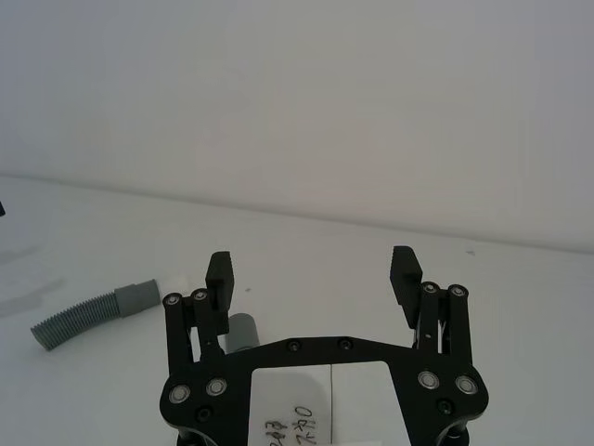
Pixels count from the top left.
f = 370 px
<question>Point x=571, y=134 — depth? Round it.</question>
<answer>Point x=571, y=134 sits about 36 cm away.</answer>
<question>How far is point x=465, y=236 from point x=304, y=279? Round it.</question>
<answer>approx 21 cm</answer>
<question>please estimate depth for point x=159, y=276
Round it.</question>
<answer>It's 37 cm away.</answer>
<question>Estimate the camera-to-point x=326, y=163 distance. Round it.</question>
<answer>Around 43 cm.</answer>
